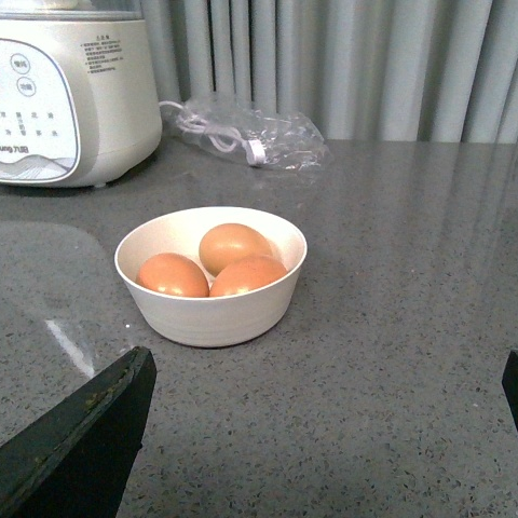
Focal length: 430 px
Operator: how far forward must the claw go to be level with the smooth egg seen at 169,274
[centimeters] Number only.
Robot: 14
Operator: Does the end effector need a leftward or rightward shift to align with the bowl seen at 219,321?
Robot: left
Operator: depth of the bowl seen at 219,321
[centimeters] Number only.
Robot: 23
